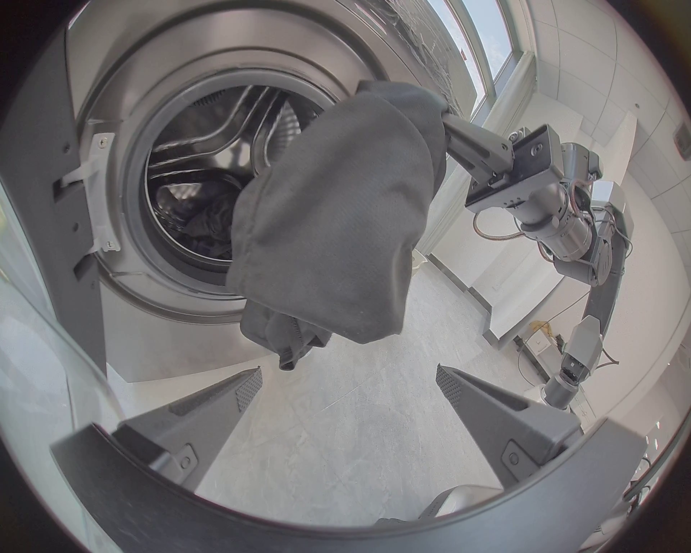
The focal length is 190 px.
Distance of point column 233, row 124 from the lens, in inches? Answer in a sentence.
Along the camera's viewing axis, point column 233, row 124 is 11.6 inches out.
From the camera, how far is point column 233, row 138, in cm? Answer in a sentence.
The distance from the camera to point column 233, row 138 is 31.5 centimeters.
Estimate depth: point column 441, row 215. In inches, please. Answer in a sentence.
Point column 441, row 215 sits 67.8 inches from the camera.
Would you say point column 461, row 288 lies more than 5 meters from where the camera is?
no
